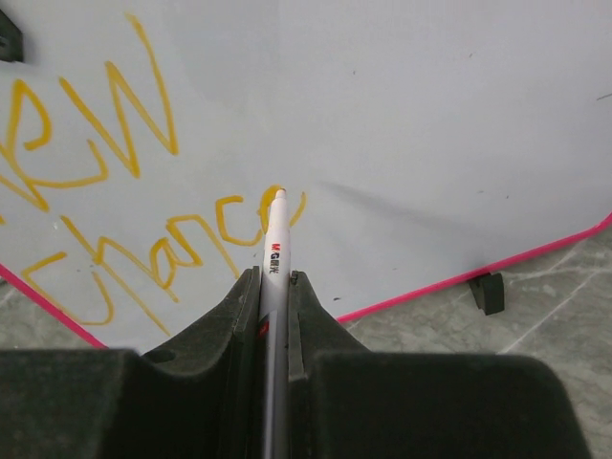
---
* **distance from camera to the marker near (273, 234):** 15 centimetres
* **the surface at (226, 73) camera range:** 17 centimetres
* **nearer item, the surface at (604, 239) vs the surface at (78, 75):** the surface at (78, 75)
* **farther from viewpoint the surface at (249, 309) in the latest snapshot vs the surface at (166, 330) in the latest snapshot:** the surface at (166, 330) in the latest snapshot
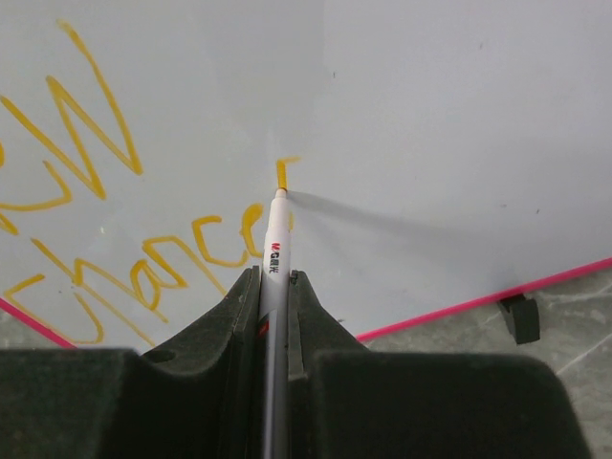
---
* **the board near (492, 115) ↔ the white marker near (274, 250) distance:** 10 centimetres
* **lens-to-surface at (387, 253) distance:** 22 centimetres
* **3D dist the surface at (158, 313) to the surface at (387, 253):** 13 centimetres
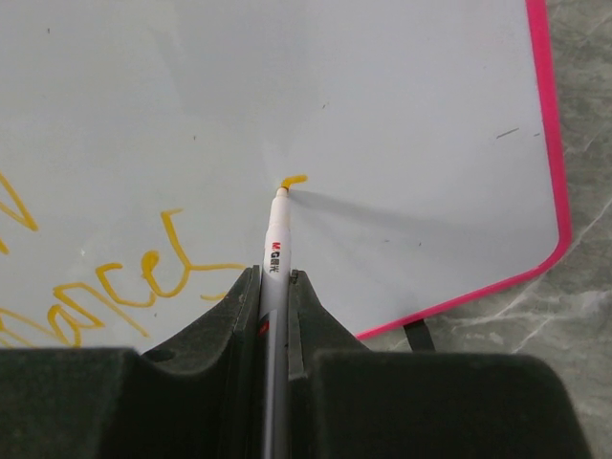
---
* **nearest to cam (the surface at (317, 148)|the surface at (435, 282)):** the surface at (317, 148)
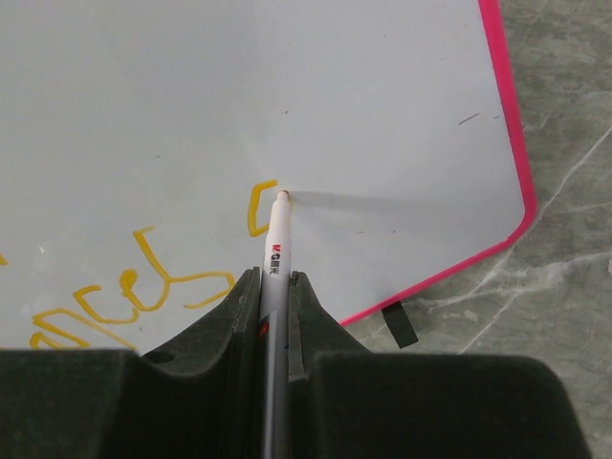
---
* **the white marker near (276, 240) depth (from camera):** 15 centimetres
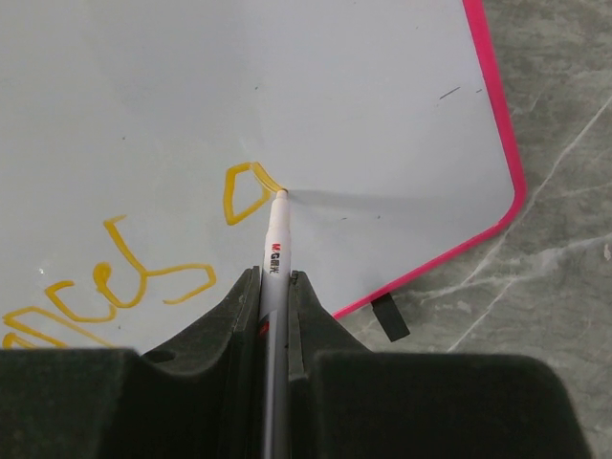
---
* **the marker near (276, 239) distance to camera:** 15 centimetres
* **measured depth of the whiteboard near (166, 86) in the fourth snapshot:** 15 centimetres
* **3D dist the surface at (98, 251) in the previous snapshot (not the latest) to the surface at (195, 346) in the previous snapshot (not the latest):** 14 centimetres
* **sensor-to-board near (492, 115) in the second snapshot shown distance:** 17 centimetres
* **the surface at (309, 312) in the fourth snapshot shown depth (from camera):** 10 centimetres
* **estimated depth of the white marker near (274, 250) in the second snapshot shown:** 15 centimetres
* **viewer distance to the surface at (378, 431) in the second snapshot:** 3 centimetres
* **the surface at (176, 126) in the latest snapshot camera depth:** 16 centimetres
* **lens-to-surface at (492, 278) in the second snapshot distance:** 24 centimetres
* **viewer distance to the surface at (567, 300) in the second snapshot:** 25 centimetres
